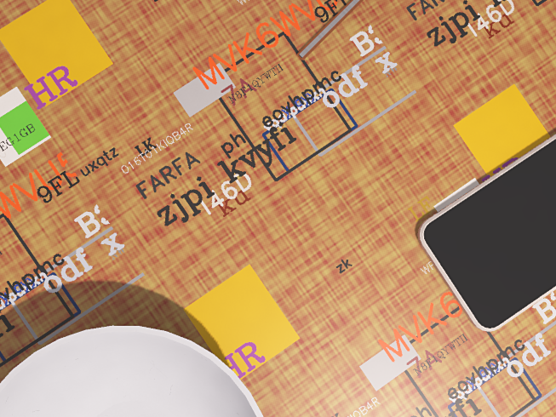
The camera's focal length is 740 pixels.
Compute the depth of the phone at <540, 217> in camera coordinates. 43.4 centimetres.
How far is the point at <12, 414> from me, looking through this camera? 38.7 centimetres.
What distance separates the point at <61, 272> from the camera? 42.6 centimetres.
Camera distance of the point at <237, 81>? 44.0 centimetres.
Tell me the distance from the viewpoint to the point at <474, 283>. 42.9 centimetres.
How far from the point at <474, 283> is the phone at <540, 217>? 5.6 centimetres.
